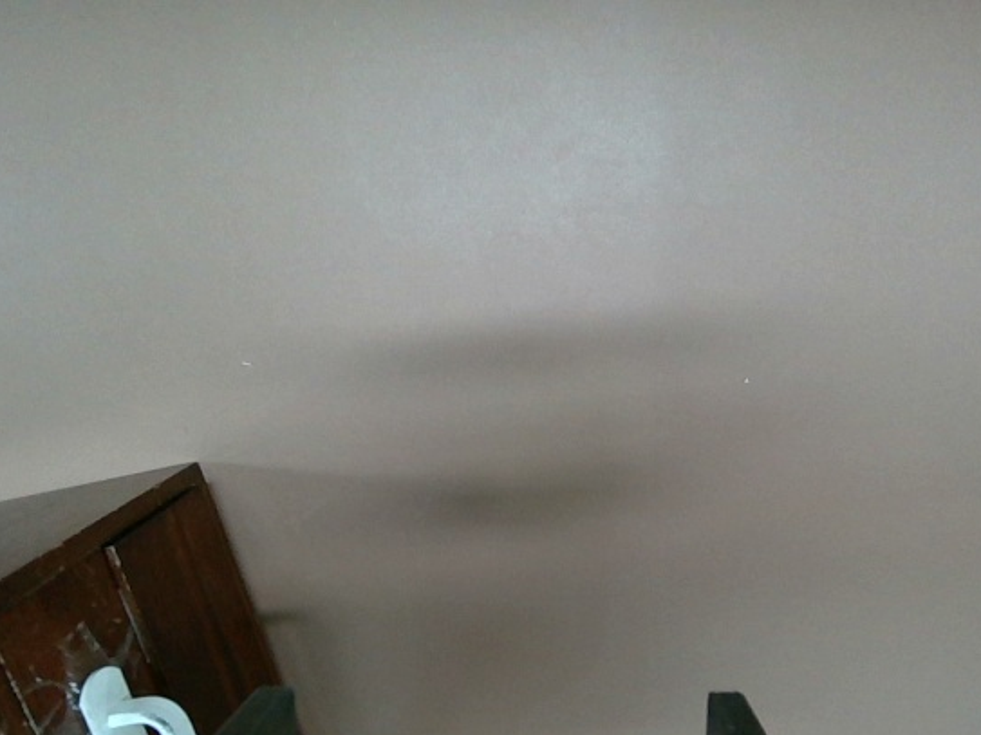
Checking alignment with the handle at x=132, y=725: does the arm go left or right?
left
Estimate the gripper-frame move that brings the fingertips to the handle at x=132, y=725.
196 mm left, 119 mm down, 171 mm forward
